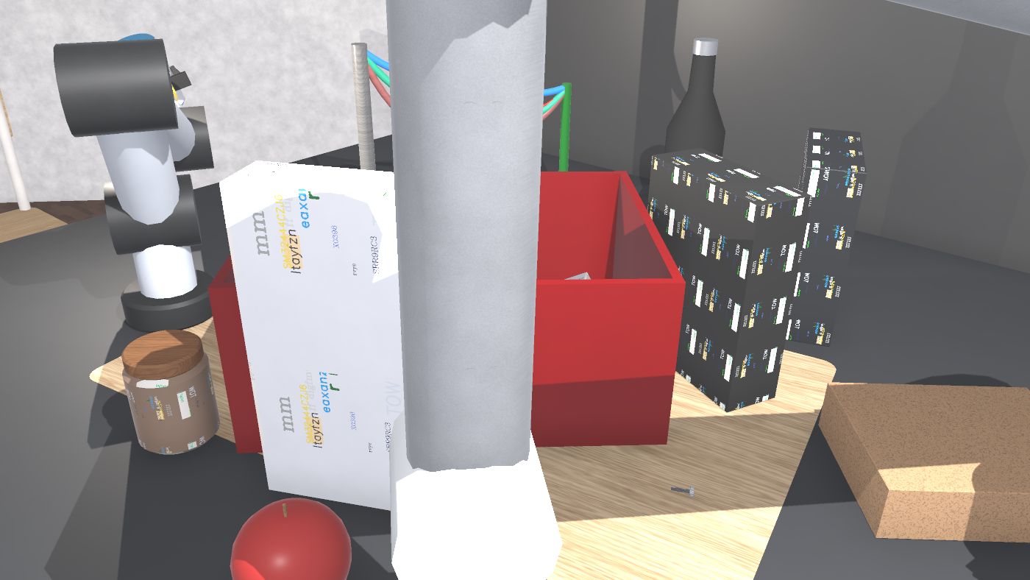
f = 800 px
Can you tell if the spot at pixel (x=96, y=161) is closer to the camera than the box at (x=934, y=458)?

No.

What's the spatial distance between the jar at (x=170, y=391) and the box at (x=934, y=458)? Report lengths in mm.

652 millimeters.

Depth to the spot at pixel (x=214, y=430), please. Report lengths in mm.

756 millimeters.

